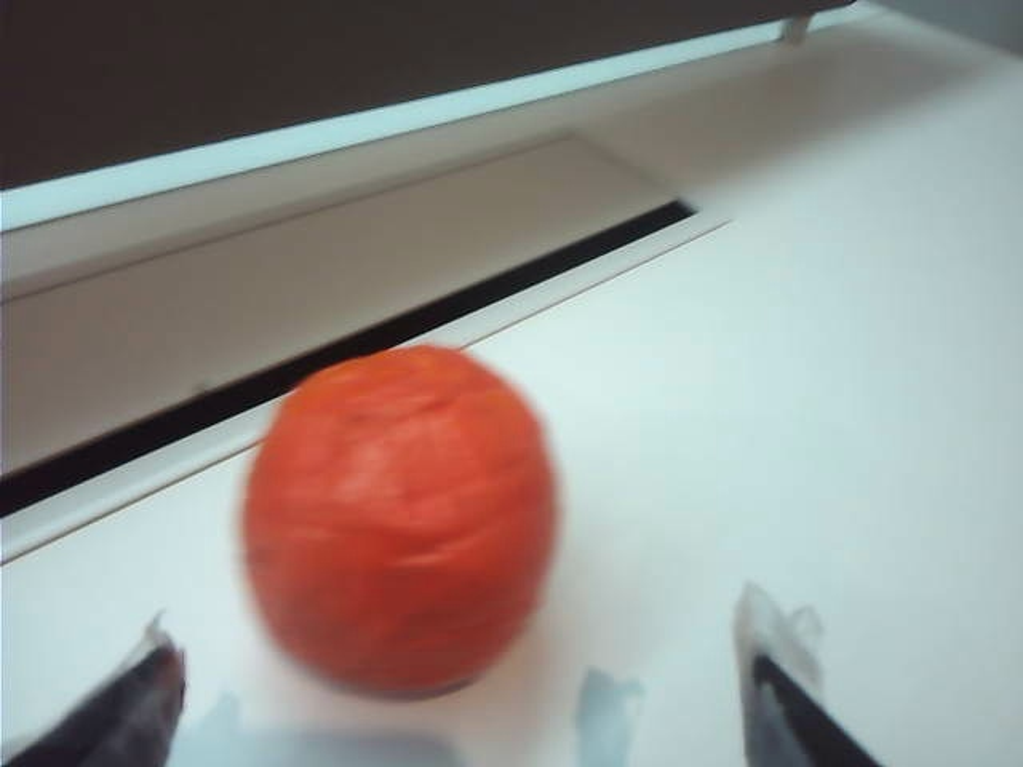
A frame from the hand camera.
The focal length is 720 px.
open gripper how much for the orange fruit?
approximately 6.2 cm
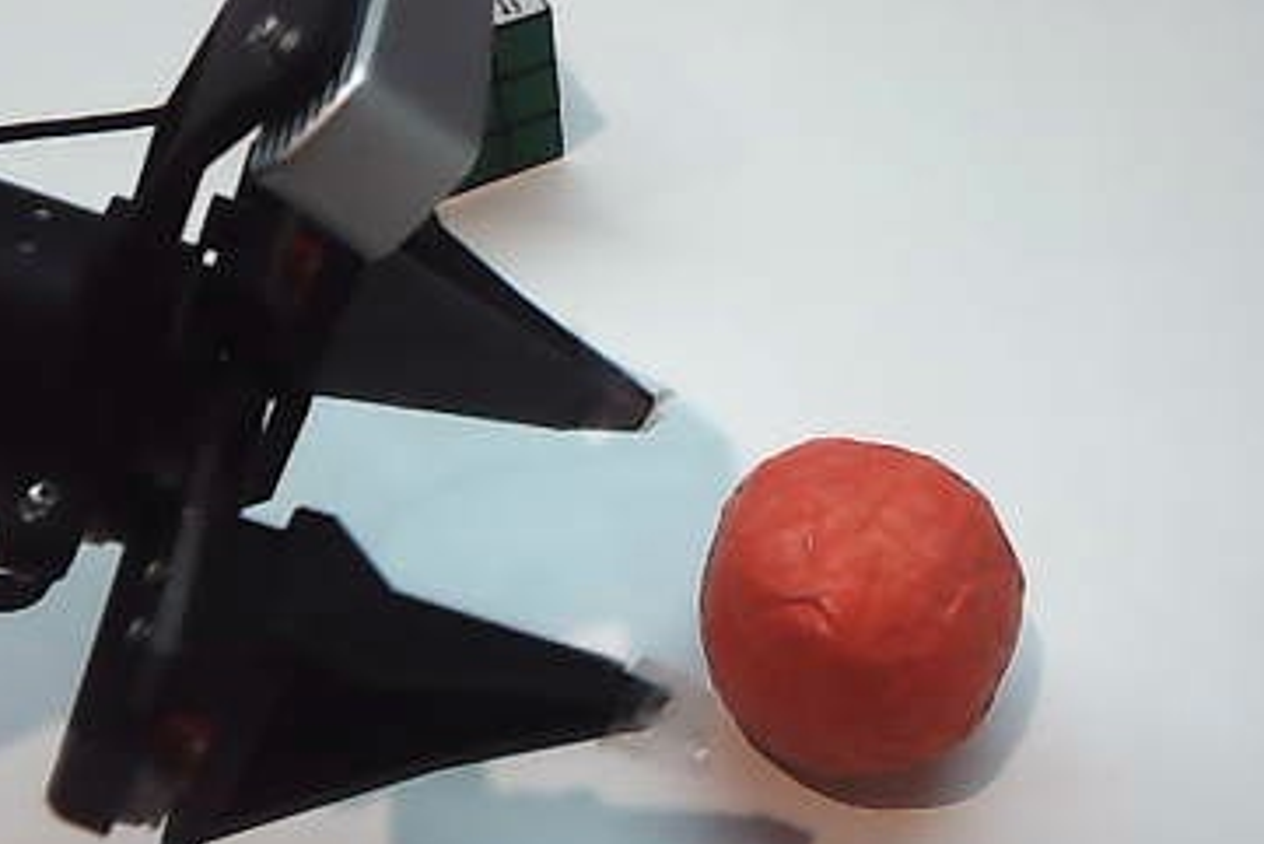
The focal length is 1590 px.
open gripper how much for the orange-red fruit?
approximately 6.6 cm
